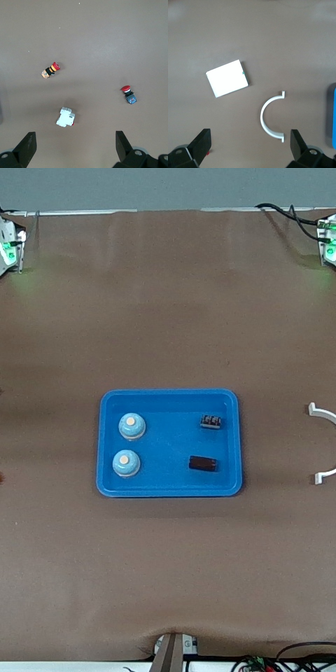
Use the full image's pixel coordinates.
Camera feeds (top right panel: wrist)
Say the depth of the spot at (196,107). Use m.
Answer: about 0.566m
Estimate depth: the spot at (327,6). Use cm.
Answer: about 46.6cm
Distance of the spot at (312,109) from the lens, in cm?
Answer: about 51.3cm
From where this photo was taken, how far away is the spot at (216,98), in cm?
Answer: about 55.2cm
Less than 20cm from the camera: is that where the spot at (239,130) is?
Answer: nope
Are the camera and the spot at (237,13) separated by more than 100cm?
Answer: nope
